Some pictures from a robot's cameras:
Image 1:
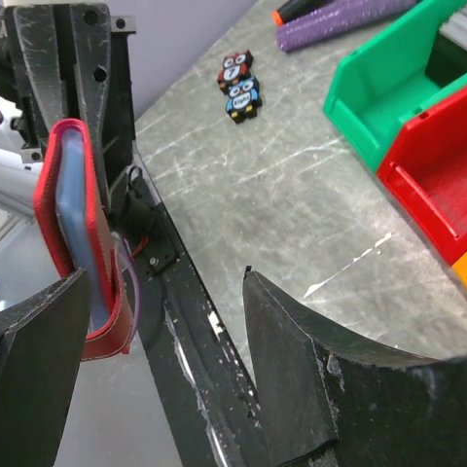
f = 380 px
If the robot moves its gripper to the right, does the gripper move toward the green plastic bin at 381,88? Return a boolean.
true
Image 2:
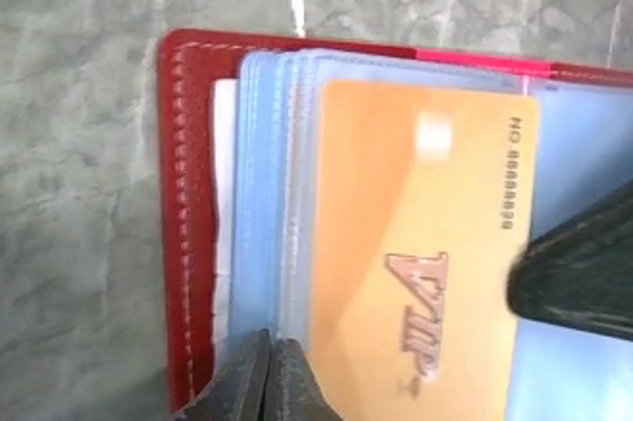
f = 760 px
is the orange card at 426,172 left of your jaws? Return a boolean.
false
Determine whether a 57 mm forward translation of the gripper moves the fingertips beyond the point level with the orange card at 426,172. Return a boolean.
true
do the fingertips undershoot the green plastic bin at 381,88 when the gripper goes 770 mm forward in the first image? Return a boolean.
false
